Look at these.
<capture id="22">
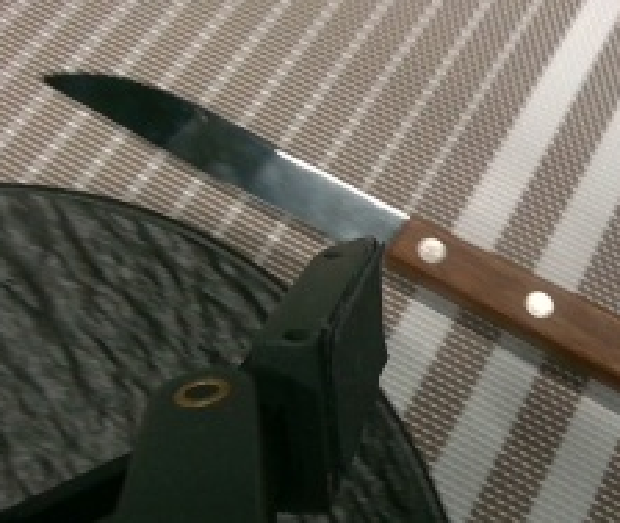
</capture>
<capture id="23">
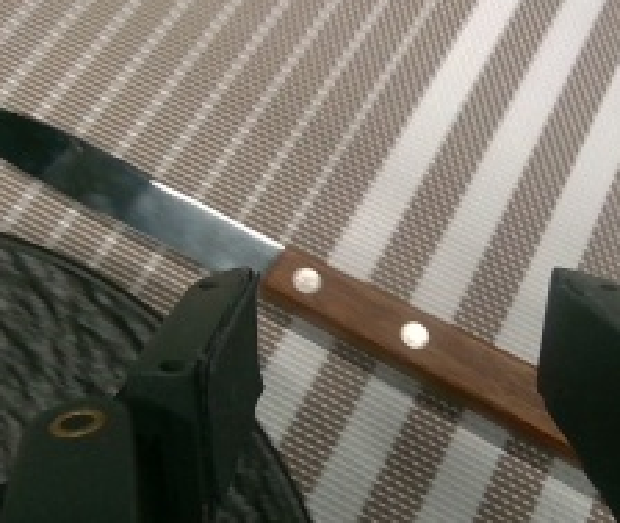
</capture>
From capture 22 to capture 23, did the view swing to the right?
yes
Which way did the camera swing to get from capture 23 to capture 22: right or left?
left
